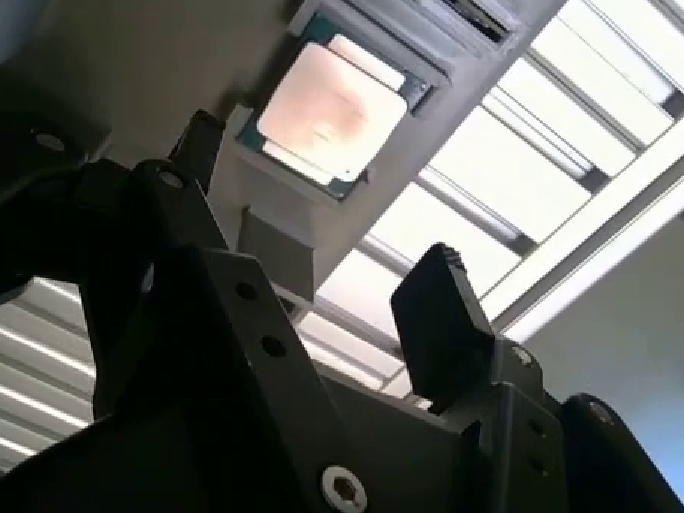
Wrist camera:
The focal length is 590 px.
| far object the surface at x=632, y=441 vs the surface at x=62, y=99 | surface at x=62, y=99 |
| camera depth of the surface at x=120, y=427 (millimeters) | 69 |
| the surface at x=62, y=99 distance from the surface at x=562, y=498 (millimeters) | 202 |
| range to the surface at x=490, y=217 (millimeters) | 257 |
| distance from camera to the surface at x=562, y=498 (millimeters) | 83 |
